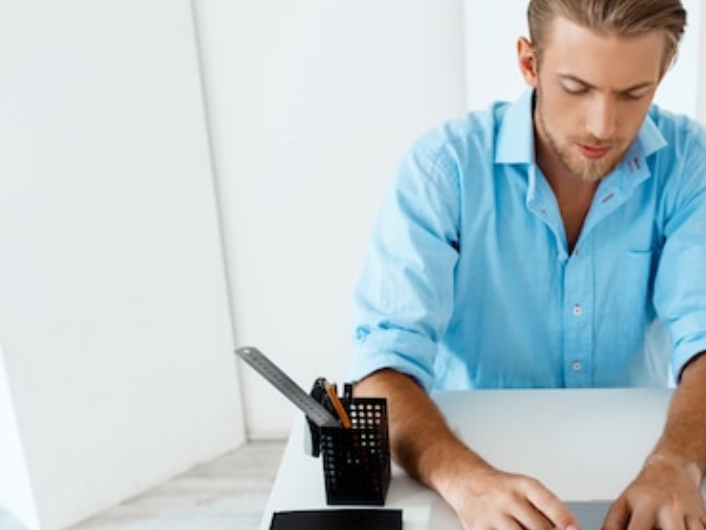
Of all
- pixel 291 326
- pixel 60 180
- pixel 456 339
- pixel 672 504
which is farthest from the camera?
pixel 291 326

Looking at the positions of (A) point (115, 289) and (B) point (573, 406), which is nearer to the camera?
(B) point (573, 406)

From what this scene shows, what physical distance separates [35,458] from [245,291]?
2.27ft

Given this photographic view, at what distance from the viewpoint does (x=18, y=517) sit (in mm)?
2621

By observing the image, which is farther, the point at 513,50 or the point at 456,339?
the point at 513,50

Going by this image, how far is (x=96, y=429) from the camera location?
8.49 feet

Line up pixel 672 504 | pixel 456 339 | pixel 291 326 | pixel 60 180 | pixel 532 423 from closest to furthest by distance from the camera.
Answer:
pixel 672 504, pixel 532 423, pixel 456 339, pixel 60 180, pixel 291 326

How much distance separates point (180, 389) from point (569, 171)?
1512 mm

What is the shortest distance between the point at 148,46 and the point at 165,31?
61 mm

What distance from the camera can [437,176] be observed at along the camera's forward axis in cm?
156

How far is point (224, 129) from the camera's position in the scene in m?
2.64

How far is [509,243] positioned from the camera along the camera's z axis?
5.24 feet

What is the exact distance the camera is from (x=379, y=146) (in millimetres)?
2622

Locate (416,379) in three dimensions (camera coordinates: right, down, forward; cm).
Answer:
(9, 16, 145)

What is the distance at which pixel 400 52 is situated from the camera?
2.54m

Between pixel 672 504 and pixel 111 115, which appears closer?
pixel 672 504

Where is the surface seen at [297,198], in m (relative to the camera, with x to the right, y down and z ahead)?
(-0.14, -0.18, 2.70)

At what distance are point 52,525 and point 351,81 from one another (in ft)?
4.37

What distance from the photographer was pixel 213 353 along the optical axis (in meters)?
2.78

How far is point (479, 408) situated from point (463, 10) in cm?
132

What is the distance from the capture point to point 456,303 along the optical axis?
5.41 ft

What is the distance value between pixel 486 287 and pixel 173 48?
1212 mm

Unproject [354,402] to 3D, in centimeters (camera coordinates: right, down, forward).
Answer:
(0, 16, 121)
